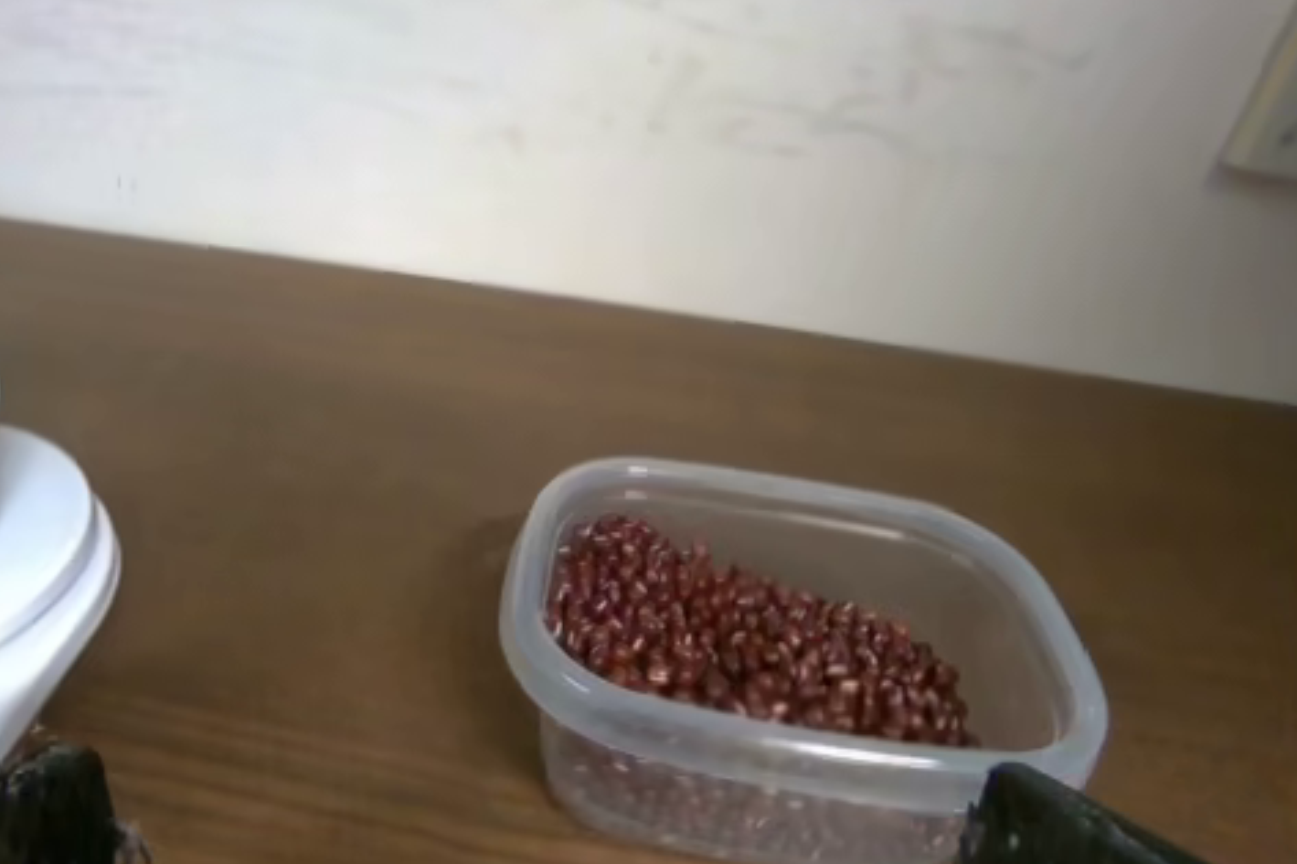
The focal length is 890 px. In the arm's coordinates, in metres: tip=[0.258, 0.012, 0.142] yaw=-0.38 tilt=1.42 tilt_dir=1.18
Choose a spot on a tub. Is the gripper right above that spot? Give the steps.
Tub: at (738, 802)
Where the gripper would land: below the image
Offset right in the image: about 0.059 m
Offset up in the image: about 0.088 m
Image right, in the arm's axes = (cos(yaw), sin(yaw)) = (cos(-0.38), sin(-0.38)) = (0.929, -0.371)
Image up, in the arm's axes = (-sin(yaw), cos(yaw)) = (0.371, 0.929)
Move = offset right * image right + offset up * image up = 0.059 * (0.929, -0.371) + 0.088 * (0.371, 0.929) = (0.087, 0.060) m
Goal = tip + move = (0.258, 0.012) + (0.087, 0.060) = (0.345, 0.072) m
Length of the move = sqrt(0.087^2 + 0.060^2) = 0.106 m
Lined up (within 0.02 m)? 0.106 >= 0.02, so no
